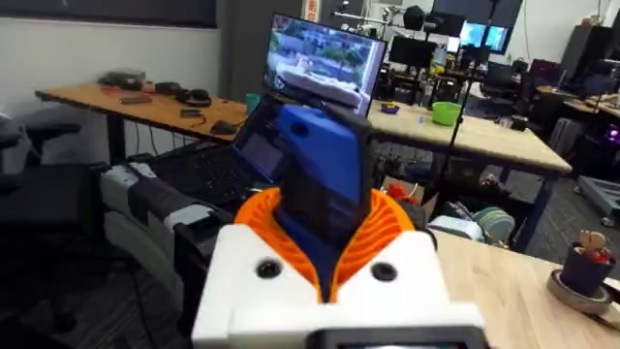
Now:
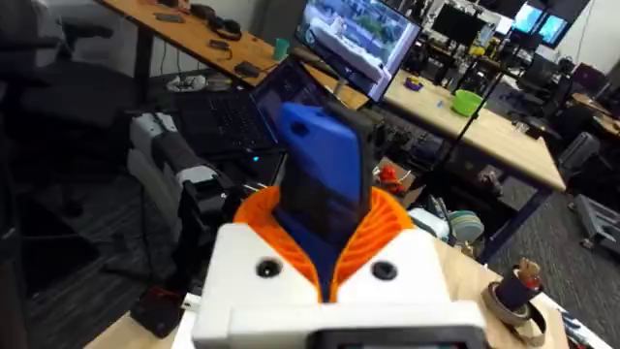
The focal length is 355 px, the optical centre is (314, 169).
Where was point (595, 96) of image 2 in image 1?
[557, 85]
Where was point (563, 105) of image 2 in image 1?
[532, 99]
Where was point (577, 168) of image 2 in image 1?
[568, 152]
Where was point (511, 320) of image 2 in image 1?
[590, 308]
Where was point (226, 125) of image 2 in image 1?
[213, 179]
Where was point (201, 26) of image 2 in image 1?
[169, 101]
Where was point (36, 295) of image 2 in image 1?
out of view
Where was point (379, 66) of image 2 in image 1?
[355, 90]
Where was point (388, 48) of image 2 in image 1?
[360, 71]
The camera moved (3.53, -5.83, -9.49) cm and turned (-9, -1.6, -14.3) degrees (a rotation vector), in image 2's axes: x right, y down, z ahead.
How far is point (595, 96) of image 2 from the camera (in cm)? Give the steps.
Match in image 1: (557, 85)
Lens distortion: small
Without the rotation = (557, 85) rotated by (9, 1.6, 14.3) degrees = (603, 91)
Parallax in x = 603 - 595 = 8 px, too small to triangulate
Depth by eye: about 543.9 cm
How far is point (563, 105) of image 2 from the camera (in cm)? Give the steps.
Match in image 1: (532, 99)
Lens distortion: small
Without the rotation = (532, 99) rotated by (9, 1.6, 14.3) degrees = (571, 99)
Parallax in x = 571 - 563 = 8 px, too small to triangulate
Depth by eye: about 504.2 cm
